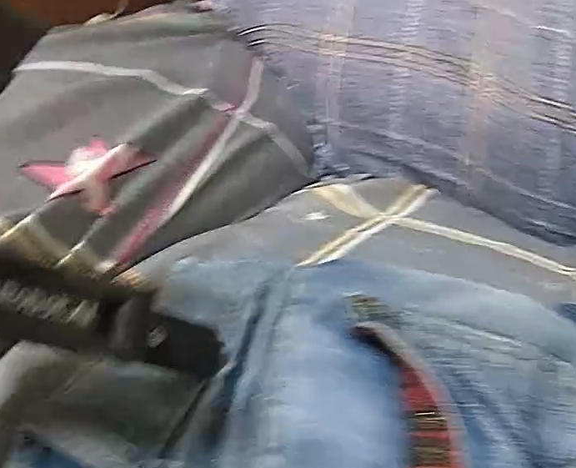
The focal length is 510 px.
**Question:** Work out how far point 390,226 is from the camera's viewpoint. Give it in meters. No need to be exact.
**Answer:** Roughly 0.41 meters.

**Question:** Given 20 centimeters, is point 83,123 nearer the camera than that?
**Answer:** nope

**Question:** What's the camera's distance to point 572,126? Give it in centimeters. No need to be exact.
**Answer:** Around 39 centimeters.

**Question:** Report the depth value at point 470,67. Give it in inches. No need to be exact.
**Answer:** I'd estimate 17 inches.

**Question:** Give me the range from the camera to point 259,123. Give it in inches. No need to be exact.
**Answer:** Estimated at 19 inches.

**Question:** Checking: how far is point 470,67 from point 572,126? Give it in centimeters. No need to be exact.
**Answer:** About 10 centimeters.

